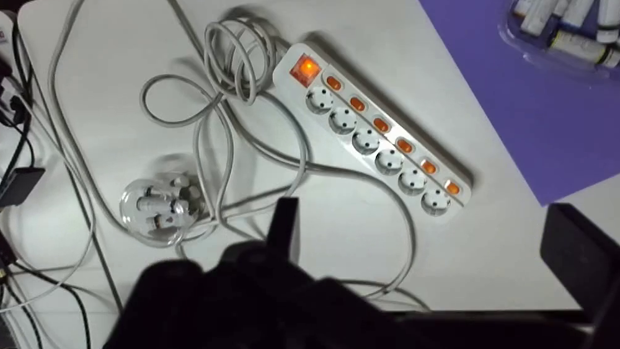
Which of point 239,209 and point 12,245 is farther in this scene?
point 12,245

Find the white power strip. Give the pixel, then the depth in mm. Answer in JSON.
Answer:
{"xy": [367, 126], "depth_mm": 607}

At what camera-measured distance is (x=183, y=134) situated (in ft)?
2.464

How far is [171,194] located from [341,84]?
1.094 feet

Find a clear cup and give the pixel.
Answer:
(157, 213)

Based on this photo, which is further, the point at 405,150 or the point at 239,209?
the point at 239,209

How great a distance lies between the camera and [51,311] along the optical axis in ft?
3.303

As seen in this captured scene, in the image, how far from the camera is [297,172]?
2.294 ft

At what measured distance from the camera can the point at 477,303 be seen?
2.242ft

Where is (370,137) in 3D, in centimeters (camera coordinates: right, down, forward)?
(8.4, -5.2, 62.4)

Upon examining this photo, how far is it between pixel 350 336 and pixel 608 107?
1.933 feet

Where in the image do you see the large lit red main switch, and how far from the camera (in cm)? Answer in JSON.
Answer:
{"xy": [305, 70], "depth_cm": 60.7}

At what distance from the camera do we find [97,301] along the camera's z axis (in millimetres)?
951

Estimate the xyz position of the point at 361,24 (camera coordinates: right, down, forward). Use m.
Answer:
(0.069, -0.200, 0.599)

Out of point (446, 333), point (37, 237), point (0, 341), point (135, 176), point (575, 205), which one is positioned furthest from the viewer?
point (0, 341)

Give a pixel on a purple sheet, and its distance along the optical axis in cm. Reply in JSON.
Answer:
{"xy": [534, 126], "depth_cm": 57.0}

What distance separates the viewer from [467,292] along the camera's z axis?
68.2 cm

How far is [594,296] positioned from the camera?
0.126 meters

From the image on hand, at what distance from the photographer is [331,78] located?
0.599m

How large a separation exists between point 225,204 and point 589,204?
1.777 ft

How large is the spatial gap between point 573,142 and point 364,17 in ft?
1.035
